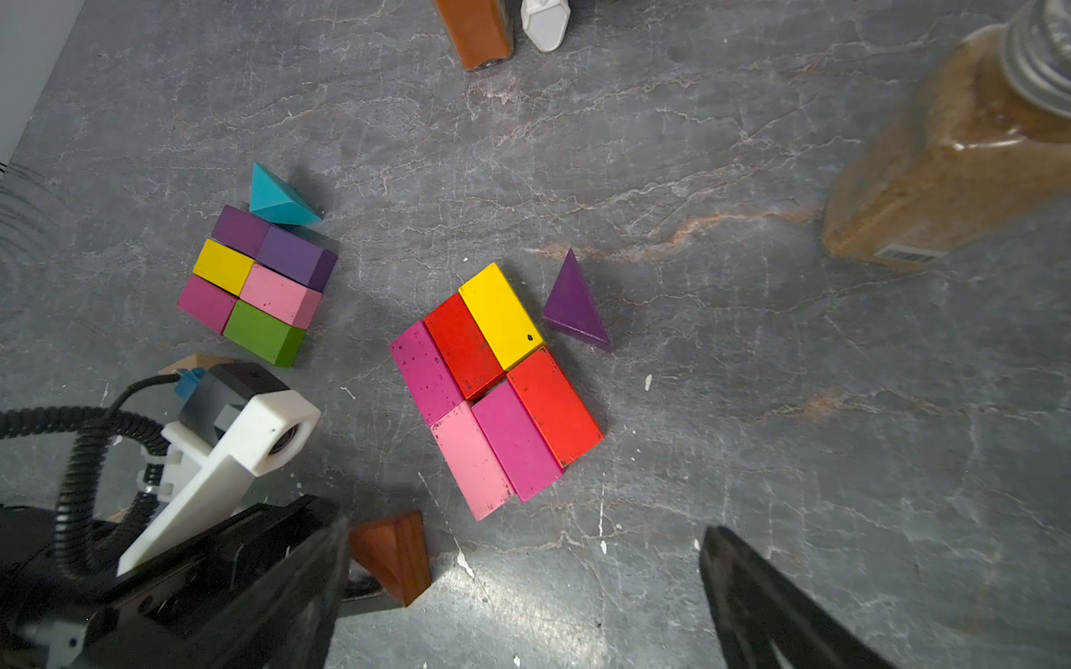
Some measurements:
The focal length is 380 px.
1. the yellow brick at <503, 321>, width
Answer in a sentence.
I'd put it at 0.030 metres.
2. The yellow brick at <503, 321> length? Answer in a sentence.
I'd say 0.060 metres.
